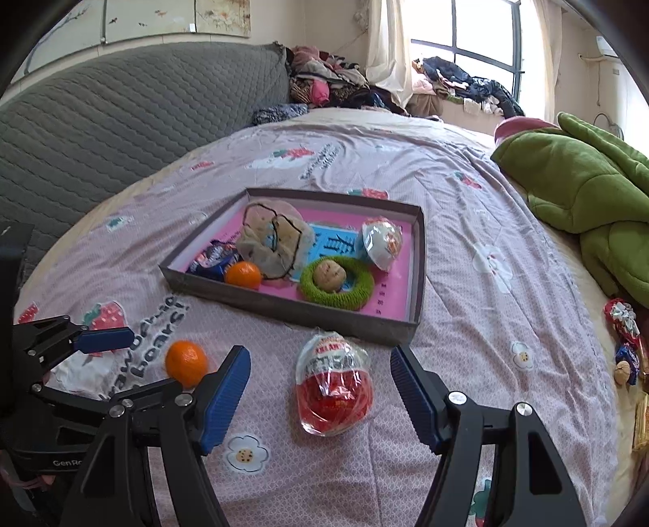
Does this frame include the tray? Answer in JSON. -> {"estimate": true}
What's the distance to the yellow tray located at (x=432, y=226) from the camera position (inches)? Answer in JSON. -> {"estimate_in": null}
